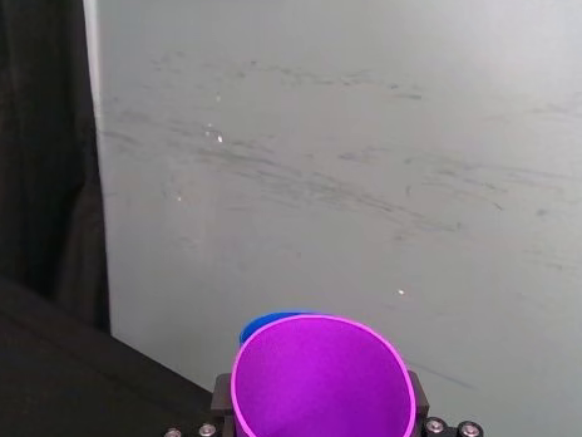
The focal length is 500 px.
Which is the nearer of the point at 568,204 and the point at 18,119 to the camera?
the point at 568,204

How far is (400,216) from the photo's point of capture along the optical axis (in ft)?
2.006

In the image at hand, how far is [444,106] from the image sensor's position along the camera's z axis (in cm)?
55.6

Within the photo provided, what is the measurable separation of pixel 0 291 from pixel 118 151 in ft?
1.259

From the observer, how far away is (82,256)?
953 mm

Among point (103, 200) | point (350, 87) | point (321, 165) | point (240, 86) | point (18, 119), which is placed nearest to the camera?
point (350, 87)

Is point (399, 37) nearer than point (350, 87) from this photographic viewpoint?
Yes

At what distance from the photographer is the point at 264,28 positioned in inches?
26.64

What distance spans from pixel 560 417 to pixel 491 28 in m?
0.428

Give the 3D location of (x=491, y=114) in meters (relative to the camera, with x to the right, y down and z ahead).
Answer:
(0.212, -0.110, 0.530)

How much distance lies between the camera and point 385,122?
600mm

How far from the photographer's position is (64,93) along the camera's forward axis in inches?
33.65

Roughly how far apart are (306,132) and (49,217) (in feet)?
1.697

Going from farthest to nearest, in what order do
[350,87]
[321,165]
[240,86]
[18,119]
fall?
[18,119]
[240,86]
[321,165]
[350,87]

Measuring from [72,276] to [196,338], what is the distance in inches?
11.01

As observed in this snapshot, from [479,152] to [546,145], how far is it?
65mm

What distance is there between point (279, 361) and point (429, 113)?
46.3cm

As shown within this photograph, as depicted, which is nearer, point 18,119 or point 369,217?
point 369,217

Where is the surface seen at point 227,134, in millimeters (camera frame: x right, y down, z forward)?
(-96, -126, 749)

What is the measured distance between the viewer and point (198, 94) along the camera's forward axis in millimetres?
768

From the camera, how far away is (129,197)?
920 mm

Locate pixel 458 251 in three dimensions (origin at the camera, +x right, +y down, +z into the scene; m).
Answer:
(0.195, 0.039, 0.577)

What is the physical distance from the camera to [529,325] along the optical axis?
54.6 centimetres
